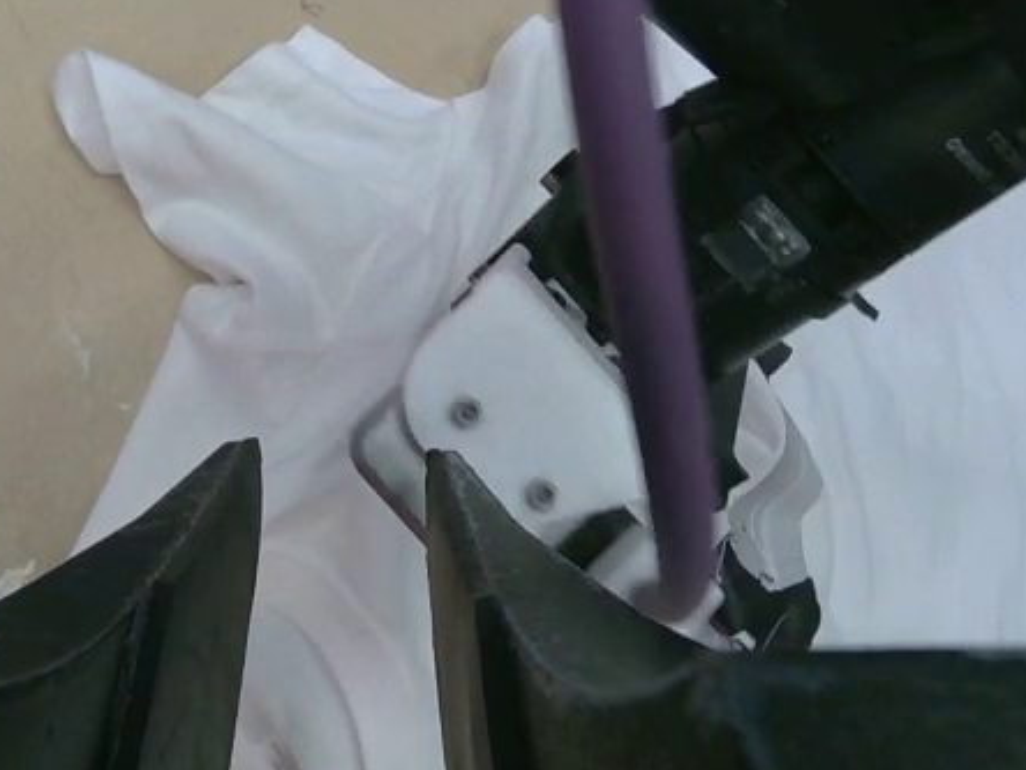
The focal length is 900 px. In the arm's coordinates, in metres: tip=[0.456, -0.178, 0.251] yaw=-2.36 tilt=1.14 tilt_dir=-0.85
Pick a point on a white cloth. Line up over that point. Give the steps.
White cloth: at (955, 415)
Spot straight below the gripper: (277, 542)
Offset right in the image ≈ 0.332 m
Offset up in the image ≈ 0.065 m
Image right, in the arm's axes = (cos(yaw), sin(yaw)) = (cos(-2.36), sin(-2.36)) = (-0.710, -0.704)
Image up, in the arm's axes = (-sin(yaw), cos(yaw)) = (0.704, -0.710)
Move = offset right × image right + offset up × image up = 0.332 × (-0.710, -0.704) + 0.065 × (0.704, -0.710) = (-0.190, -0.280) m
New position = tip + move = (0.456, -0.178) + (-0.190, -0.280) = (0.266, -0.458) m
Length of the move = √((-0.190)² + (-0.280)²) = 0.338 m
Lined up before the move (within 0.02 m)? 0.338 ≥ 0.02, so no
